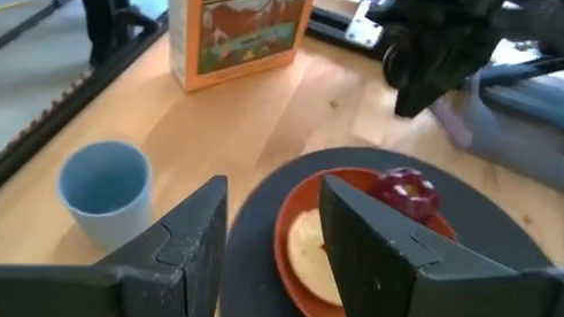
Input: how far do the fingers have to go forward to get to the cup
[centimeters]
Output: About 23.2 centimetres.
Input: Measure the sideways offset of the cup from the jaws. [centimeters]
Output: 14.4 centimetres to the left.
